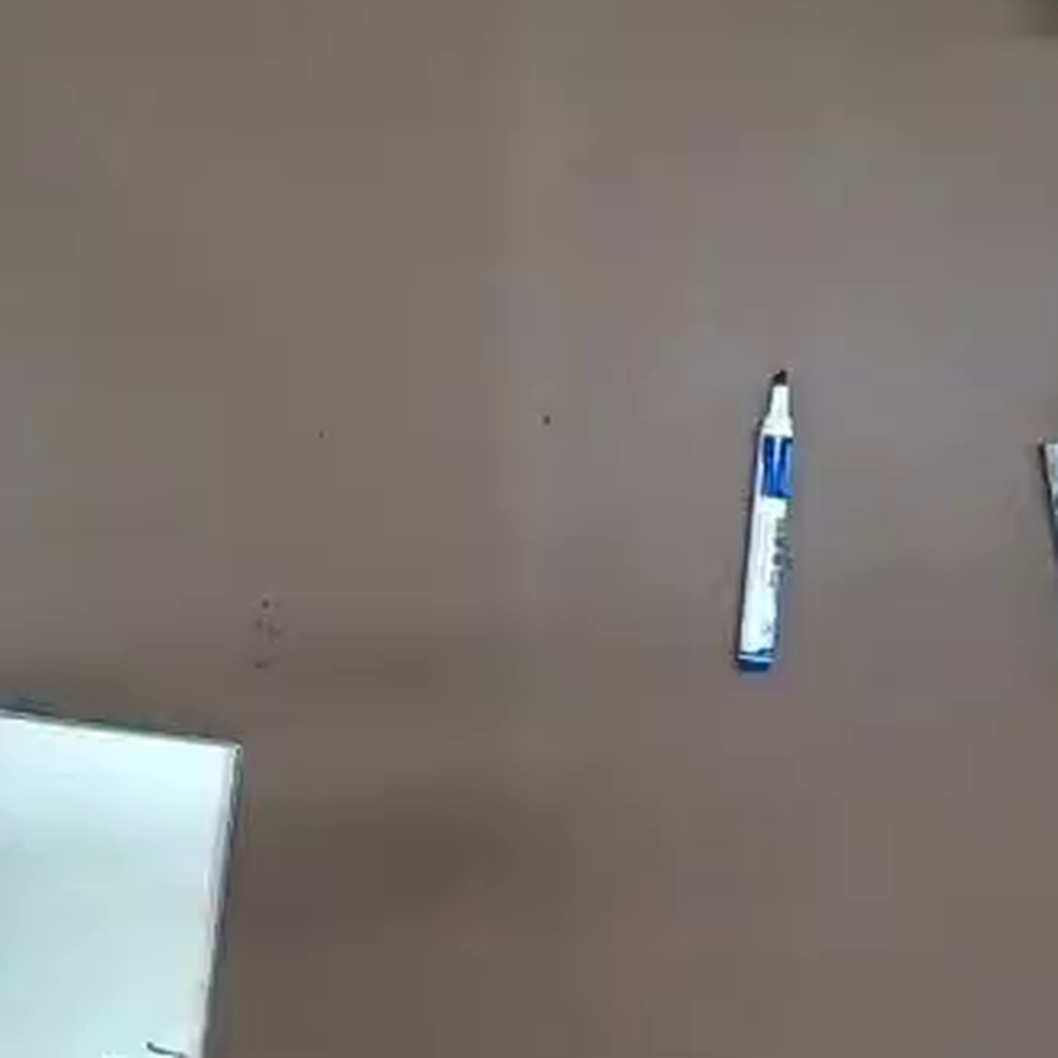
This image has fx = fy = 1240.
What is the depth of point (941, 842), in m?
0.594
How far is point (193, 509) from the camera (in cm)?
56.7
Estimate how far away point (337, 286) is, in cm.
56.0
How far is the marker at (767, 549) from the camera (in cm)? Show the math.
Real size ≈ 13.8 cm
Edges: (756, 670), (785, 371)
Apparent size = sqrt((785 - 756)^2 + (670 - 371)^2) = 300 px
Depth = focal length * real size / apparent size = 1240 * 13.8 / 300 = 57.0 cm
